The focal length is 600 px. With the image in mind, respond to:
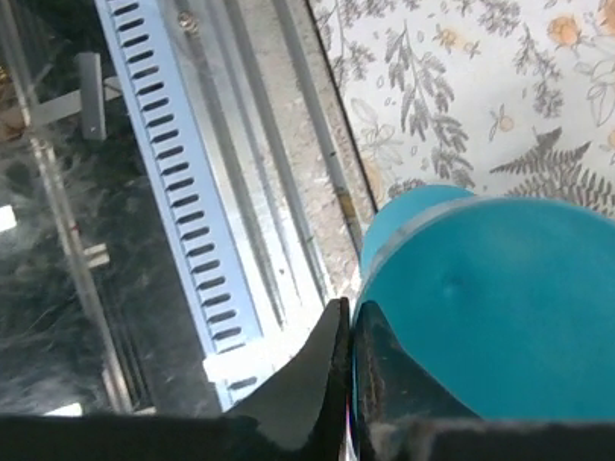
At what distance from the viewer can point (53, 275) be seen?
399mm

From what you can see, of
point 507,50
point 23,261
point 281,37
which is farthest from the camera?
point 23,261

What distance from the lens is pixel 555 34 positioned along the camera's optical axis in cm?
34.9

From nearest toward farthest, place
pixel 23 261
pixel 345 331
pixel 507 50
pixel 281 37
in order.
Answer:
pixel 345 331, pixel 507 50, pixel 281 37, pixel 23 261

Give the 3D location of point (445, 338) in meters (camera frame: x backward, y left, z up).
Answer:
(-0.171, -0.041, -0.032)

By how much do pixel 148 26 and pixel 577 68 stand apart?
10.69 inches

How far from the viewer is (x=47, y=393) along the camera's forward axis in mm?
398

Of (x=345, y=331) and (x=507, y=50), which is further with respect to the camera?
(x=507, y=50)

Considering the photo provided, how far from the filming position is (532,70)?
0.35m

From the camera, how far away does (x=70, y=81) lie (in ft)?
1.32

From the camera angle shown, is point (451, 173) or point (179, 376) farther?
point (179, 376)

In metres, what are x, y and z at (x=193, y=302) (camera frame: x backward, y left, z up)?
(-0.383, 0.071, -0.046)

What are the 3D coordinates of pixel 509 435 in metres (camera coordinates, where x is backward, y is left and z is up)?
(-0.032, -0.011, -0.011)

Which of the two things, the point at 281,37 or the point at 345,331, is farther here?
the point at 281,37

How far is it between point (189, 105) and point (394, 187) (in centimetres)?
14.1

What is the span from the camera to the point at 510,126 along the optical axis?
35.2cm

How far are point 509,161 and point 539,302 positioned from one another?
212 millimetres

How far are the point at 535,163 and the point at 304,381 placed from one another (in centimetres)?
29.9

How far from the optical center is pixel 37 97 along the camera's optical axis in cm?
40.5

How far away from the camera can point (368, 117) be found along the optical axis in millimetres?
367

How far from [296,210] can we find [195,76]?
0.11m

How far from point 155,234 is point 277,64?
13.3cm

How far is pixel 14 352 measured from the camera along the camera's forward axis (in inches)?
15.84
